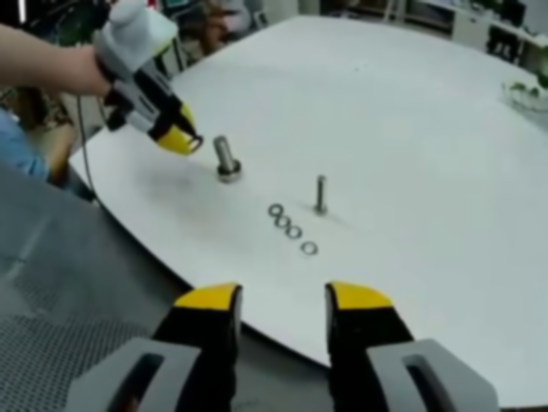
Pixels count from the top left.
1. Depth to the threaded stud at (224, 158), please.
33.4 centimeters
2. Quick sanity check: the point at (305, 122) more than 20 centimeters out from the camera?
yes
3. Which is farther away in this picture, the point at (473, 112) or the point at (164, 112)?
the point at (473, 112)
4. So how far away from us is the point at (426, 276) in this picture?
24.2 centimeters
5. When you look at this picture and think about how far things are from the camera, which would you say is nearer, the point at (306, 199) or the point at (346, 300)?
the point at (346, 300)
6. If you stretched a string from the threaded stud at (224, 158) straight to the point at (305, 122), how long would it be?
17.5 centimeters
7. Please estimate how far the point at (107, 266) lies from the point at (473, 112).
73.3 centimeters
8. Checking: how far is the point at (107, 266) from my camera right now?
28.9 centimeters
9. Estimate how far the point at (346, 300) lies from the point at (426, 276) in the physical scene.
20.8 centimeters
